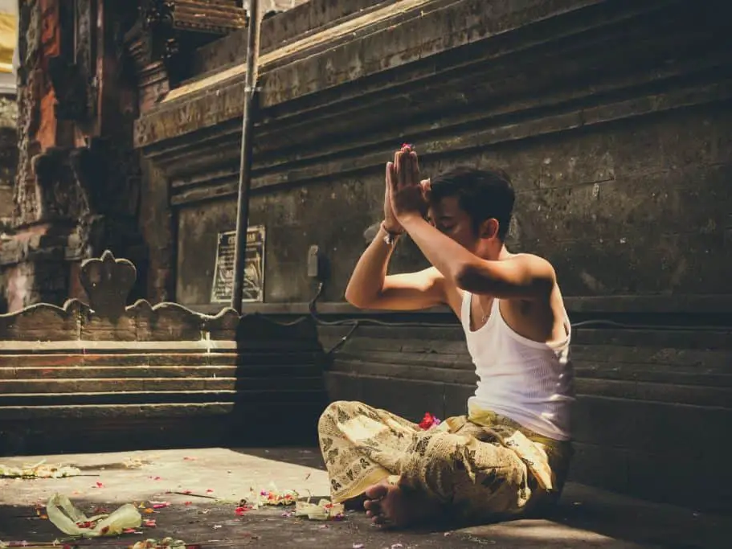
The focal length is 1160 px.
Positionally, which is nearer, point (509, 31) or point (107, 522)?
point (107, 522)

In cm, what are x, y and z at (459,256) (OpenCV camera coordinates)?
(33, -6, 411)

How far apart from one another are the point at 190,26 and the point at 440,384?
536 centimetres

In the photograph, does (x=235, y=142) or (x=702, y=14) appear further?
(x=235, y=142)

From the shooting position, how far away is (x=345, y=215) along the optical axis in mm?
8577

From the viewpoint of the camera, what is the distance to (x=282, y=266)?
942 cm

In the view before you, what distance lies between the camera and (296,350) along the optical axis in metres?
8.02

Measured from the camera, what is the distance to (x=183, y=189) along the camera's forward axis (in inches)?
433

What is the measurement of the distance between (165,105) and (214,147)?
3.38ft

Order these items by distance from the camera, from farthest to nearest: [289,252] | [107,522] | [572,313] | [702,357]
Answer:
[289,252]
[572,313]
[702,357]
[107,522]

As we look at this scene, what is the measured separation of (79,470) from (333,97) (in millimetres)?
3390

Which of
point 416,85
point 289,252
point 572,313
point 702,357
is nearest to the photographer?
point 702,357

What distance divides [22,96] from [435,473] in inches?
425

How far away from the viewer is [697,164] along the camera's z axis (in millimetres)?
5662

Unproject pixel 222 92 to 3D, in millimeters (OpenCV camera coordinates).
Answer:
(-1192, -1514, 9681)

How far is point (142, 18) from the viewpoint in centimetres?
1089

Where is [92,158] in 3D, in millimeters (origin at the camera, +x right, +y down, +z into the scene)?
(-2671, -1131, 11344)

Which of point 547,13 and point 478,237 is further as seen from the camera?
point 547,13

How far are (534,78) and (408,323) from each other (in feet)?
6.56

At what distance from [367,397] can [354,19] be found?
2.86 m

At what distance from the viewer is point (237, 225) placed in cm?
924

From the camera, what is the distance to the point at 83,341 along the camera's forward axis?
287 inches

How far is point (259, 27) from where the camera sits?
9.28 m
